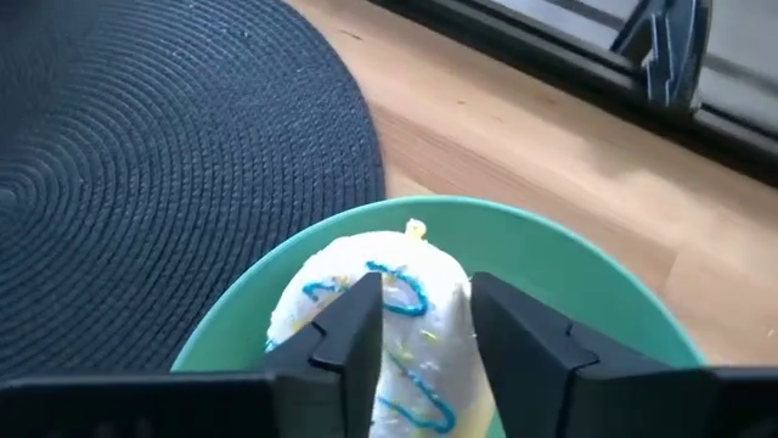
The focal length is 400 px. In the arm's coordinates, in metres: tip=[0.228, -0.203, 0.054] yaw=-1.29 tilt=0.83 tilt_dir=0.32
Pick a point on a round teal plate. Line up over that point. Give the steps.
Round teal plate: at (571, 274)
Where the gripper would land: (434, 287)
Offset right in the picture ≈ 0.063 m
Offset up in the picture ≈ 0.023 m
Picture right, in the arm's axes = (cos(yaw), sin(yaw)) = (cos(-1.29), sin(-1.29)) = (0.277, -0.961)
Picture up, in the arm's axes = (-sin(yaw), cos(yaw)) = (0.961, 0.277)
Move = offset right × picture right + offset up × picture up = 0.063 × (0.277, -0.961) + 0.023 × (0.961, 0.277) = (0.040, -0.054) m
Target = tip + move = (0.228, -0.203) + (0.040, -0.054) = (0.268, -0.257) m
Distance to move = √(0.040² + (-0.054)²) = 0.067 m
Lined up before moving (within 0.02 m)? 0.067 ≥ 0.02, so no
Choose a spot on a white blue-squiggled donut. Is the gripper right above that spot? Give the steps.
White blue-squiggled donut: at (407, 305)
Where the gripper would land: (434, 287)
Offset right in the picture ≈ -0.007 m
Offset up in the picture ≈ -0.006 m
Picture right, in the arm's axes = (cos(yaw), sin(yaw)) = (cos(-1.29), sin(-1.29)) = (0.277, -0.961)
Picture up, in the arm's axes = (-sin(yaw), cos(yaw)) = (0.961, 0.277)
Move = offset right × picture right + offset up × picture up = -0.007 × (0.277, -0.961) + (-0.006) × (0.961, 0.277) = (-0.008, 0.005) m
Target = tip + move = (0.228, -0.203) + (-0.008, 0.005) = (0.220, -0.198) m
Distance to move = √((-0.008)² + 0.005²) = 0.009 m
Lined up (within 0.02 m)? 0.009 < 0.02, so yes
